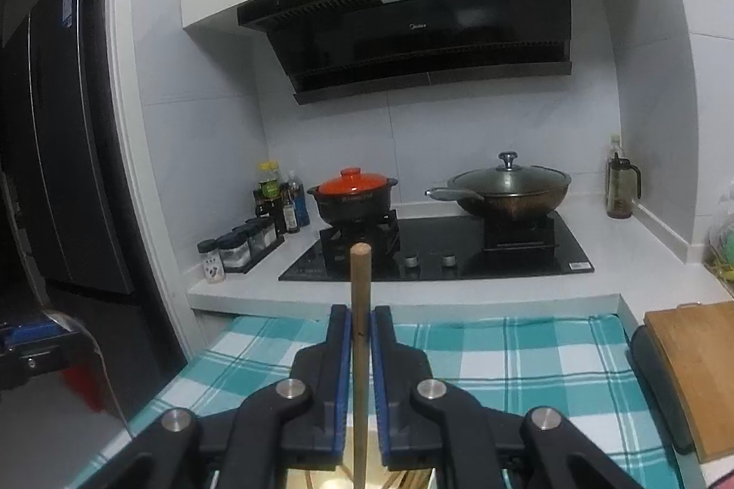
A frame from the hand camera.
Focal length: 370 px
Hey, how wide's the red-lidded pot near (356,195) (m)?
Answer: It measures about 0.202m.
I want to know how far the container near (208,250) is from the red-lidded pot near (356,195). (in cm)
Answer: It comes to 41.4cm.
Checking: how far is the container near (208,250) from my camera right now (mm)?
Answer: I'd estimate 917mm.
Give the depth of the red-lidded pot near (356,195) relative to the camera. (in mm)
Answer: 941mm.
